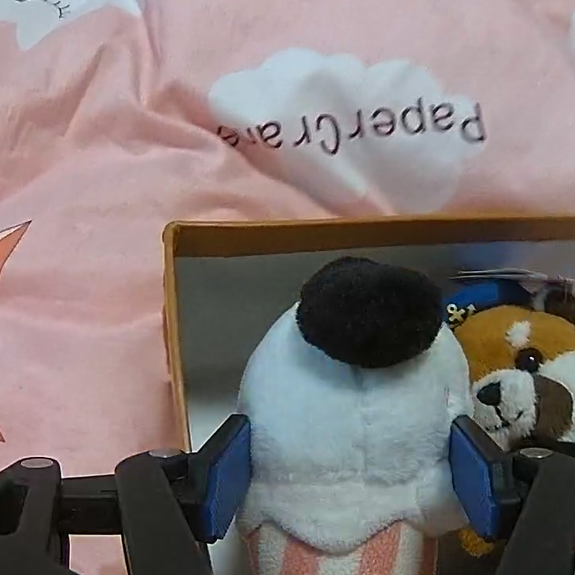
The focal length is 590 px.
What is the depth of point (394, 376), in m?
0.135
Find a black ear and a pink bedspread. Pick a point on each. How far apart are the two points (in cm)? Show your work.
Black ear: at (373, 315), depth ≈ 12.5 cm
Pink bedspread: at (154, 20), depth ≈ 34.4 cm
Gap across the image ≈ 22.8 cm
Depth gap = 34.4 - 12.5 = 21.9 cm
Straight-line distance = √(gap across the image² + depth gap²) = √(22.8² + 21.9²) = 31.6 cm
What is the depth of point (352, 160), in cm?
34.3
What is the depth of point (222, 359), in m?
0.251
